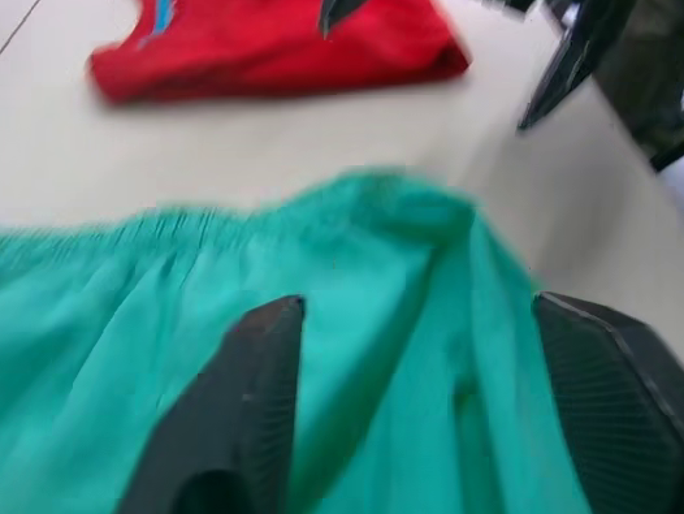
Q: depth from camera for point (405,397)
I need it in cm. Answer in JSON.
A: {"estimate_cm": 18}
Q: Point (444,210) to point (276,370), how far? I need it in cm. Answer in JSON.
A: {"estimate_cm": 16}
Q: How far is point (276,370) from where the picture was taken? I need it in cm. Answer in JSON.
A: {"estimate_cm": 7}
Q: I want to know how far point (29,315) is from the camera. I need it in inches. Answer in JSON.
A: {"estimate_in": 8}
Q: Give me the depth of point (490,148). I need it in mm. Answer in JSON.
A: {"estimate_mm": 270}
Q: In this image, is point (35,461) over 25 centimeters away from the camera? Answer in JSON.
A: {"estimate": false}
